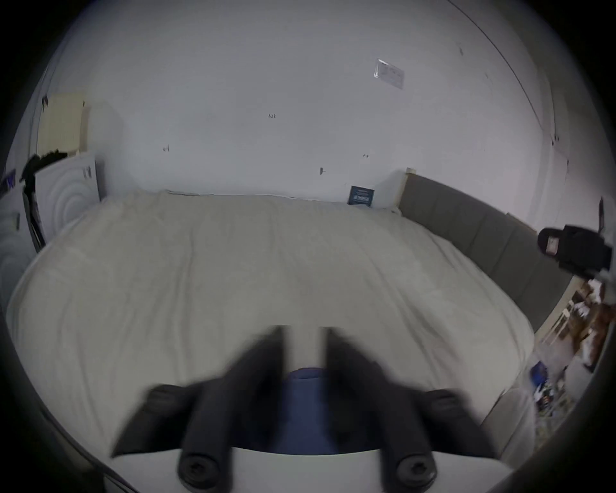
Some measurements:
[INFO] sensor-to-point (236, 142) distance: 88.0 centimeters.
[INFO] sensor-to-point (440, 333) distance: 32.2 centimeters.
[INFO] sensor-to-point (304, 220) distance: 73.4 centimeters.
[INFO] sensor-to-point (283, 115) distance: 85.1 centimeters.
[INFO] sensor-to-point (440, 167) distance: 116.6 centimeters.
[INFO] sensor-to-point (286, 202) distance: 92.8 centimeters.
[INFO] distance camera to point (188, 286): 32.5 centimeters.
[INFO] point-to-point distance point (283, 115)–point (286, 202): 51.5 centimeters.
